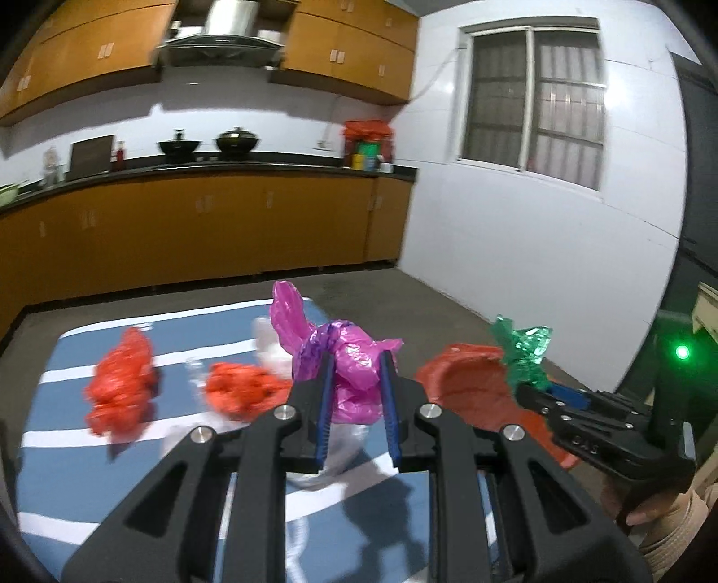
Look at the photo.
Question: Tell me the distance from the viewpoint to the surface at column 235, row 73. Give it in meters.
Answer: About 1.46 m

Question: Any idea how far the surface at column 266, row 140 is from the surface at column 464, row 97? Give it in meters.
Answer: About 1.59 m

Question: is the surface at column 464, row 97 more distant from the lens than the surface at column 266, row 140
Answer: No

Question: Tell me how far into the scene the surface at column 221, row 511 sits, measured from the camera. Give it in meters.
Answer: About 0.05 m

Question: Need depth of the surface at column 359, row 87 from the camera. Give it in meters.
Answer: About 1.74 m

